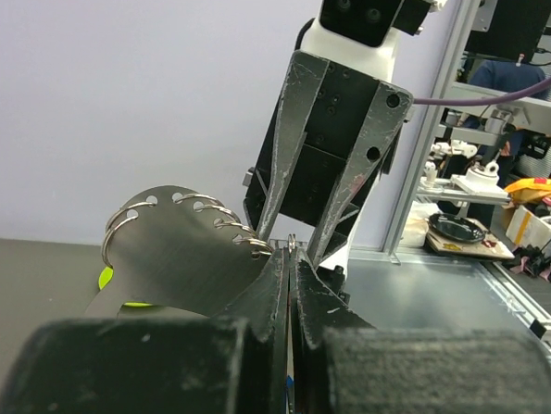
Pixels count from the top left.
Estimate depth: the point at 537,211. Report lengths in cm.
The point at 537,211 sits about 253.8 centimeters away.
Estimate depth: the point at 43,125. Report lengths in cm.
The point at 43,125 sits about 70.9 centimeters away.
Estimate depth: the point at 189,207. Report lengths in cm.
The point at 189,207 sits about 15.8 centimeters away.
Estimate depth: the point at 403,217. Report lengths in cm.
The point at 403,217 sits about 85.9 centimeters away.
